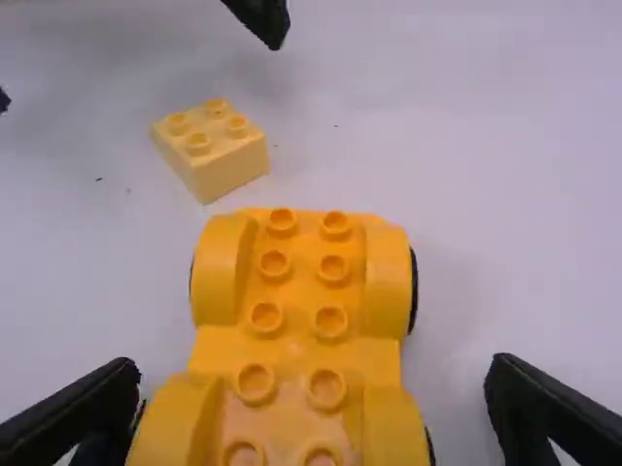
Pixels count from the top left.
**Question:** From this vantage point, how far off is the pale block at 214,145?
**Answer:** 14.3 cm

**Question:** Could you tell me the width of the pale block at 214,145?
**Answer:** 3.8 cm

